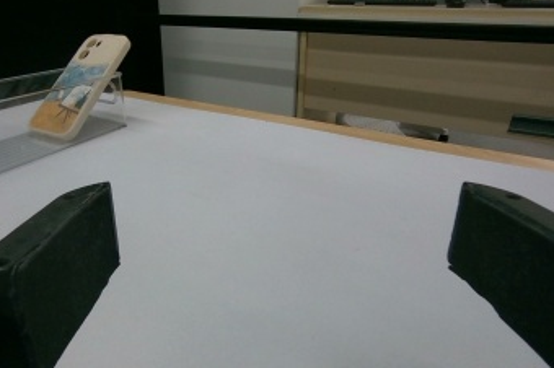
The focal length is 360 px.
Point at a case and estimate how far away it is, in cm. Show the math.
Location: (79, 82)
Opposite edges: (47, 136), (116, 35)
Span in pixels = √((116 - 47)² + (136 - 35)²) = 122 px
Real span ≈ 16.7 cm
Depth = focal length × real span / span in pixels = 360 × 16.7 / 122 = 49.3 cm
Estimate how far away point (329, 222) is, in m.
0.286
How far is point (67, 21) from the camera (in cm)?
135.7
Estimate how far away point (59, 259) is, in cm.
6.8
